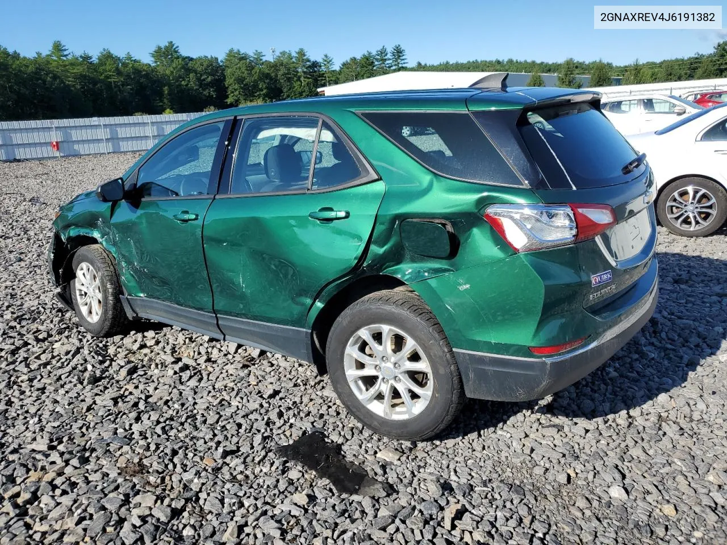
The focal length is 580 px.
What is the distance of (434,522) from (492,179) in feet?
5.25

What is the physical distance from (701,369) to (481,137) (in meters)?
2.38

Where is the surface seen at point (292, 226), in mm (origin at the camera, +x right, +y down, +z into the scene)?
(-403, -261, 3316)

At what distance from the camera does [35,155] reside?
28.4m

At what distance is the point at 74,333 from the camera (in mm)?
5070

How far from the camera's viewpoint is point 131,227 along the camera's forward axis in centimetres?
434

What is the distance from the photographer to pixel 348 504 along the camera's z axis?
2.77 m

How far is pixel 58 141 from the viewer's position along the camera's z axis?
28797 millimetres

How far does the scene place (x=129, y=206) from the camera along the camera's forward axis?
438cm

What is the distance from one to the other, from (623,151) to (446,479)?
2.11 m

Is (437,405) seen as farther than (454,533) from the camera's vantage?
Yes

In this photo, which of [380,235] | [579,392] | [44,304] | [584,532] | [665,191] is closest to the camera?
[584,532]

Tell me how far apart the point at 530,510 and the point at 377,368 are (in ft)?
3.39

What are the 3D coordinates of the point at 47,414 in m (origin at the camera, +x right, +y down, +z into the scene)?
(-2.02, 0.91, 3.72)

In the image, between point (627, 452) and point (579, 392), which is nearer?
point (627, 452)

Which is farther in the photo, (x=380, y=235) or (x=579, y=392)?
(x=579, y=392)

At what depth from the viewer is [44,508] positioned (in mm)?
2789

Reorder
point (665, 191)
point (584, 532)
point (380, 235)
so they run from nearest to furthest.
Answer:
point (584, 532)
point (380, 235)
point (665, 191)

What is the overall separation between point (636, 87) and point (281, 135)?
40162 mm

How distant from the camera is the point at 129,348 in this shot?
4707 mm

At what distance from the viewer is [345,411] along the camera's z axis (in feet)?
11.9

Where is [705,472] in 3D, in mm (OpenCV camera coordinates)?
(1676, 978, 2850)

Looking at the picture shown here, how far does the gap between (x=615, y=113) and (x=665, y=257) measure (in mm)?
13630
